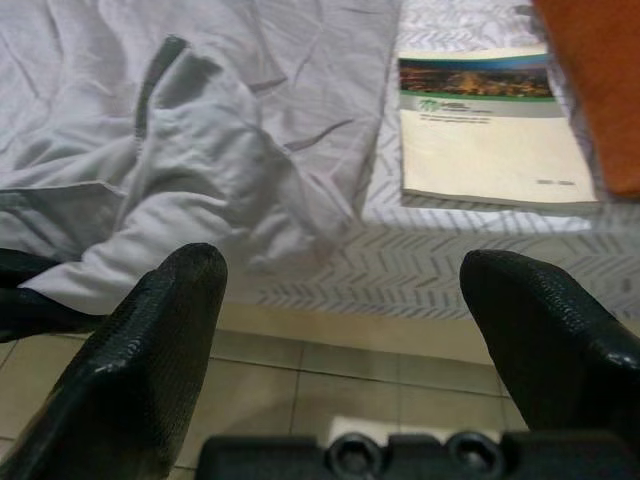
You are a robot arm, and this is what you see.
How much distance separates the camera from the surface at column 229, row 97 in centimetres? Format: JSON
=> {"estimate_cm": 32.7}
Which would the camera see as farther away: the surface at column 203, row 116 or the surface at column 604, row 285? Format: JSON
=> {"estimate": "surface at column 604, row 285"}
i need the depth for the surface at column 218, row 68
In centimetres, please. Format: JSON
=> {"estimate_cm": 34.1}
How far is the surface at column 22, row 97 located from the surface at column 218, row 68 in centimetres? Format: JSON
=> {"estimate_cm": 26.3}
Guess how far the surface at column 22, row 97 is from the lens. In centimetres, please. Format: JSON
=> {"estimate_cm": 44.7}
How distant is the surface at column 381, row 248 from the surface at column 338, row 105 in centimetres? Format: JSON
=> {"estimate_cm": 19.5}
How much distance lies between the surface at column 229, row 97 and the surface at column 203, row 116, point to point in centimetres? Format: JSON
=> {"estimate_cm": 2.7}
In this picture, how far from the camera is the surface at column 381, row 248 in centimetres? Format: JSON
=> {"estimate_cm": 45.8}
